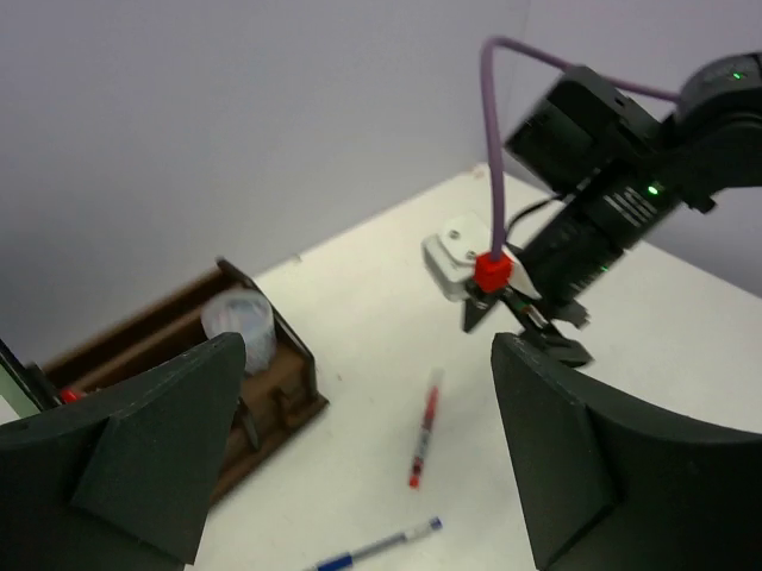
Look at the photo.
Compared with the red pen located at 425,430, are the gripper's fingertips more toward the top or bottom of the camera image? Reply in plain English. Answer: The gripper's fingertips are nearer the top of the camera image than the red pen located at 425,430.
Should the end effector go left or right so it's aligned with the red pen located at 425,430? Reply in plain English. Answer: Right!
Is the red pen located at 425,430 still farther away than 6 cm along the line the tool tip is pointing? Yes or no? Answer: yes
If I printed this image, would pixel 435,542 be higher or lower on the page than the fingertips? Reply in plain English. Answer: In the image, pixel 435,542 appears lower than the fingertips.
